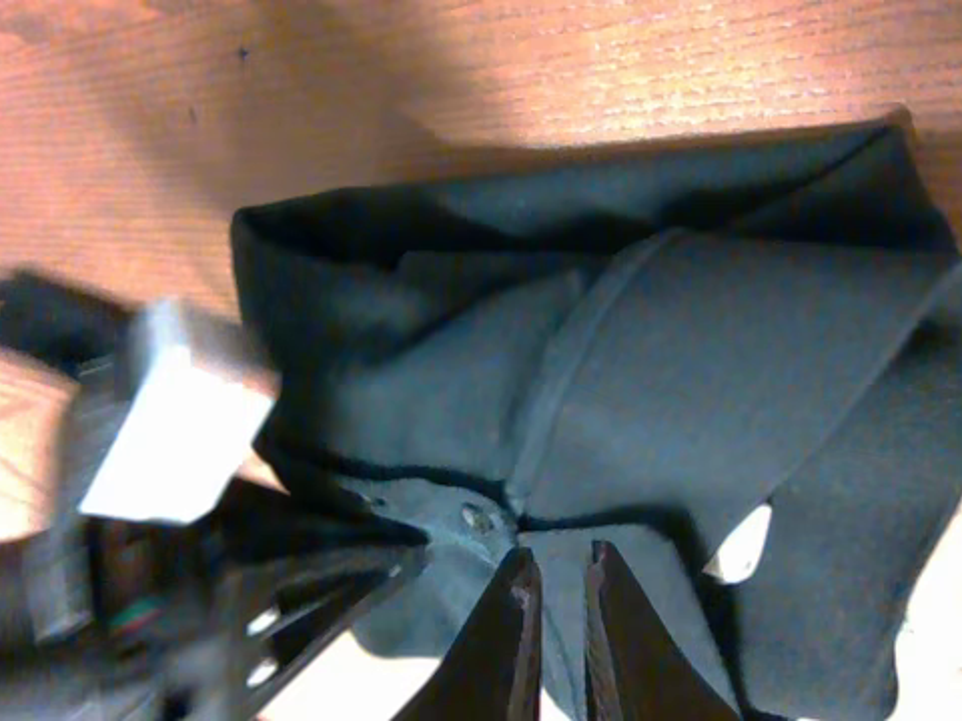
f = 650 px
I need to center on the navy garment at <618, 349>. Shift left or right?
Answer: Right
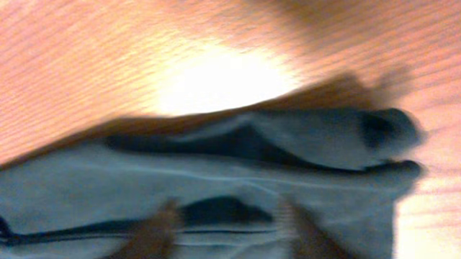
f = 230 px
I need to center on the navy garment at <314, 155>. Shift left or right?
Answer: Right
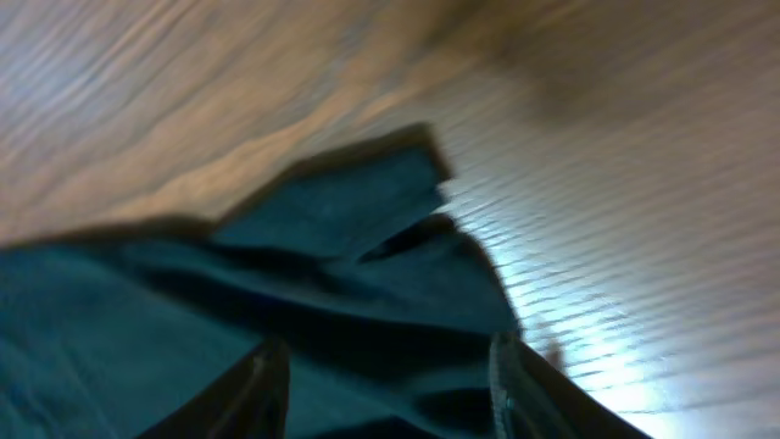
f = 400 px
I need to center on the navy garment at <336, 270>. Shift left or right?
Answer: Left
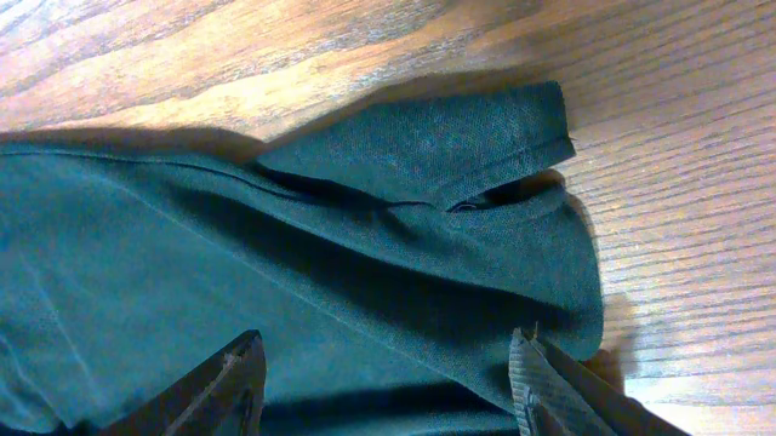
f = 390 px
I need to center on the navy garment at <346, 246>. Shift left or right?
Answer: Left
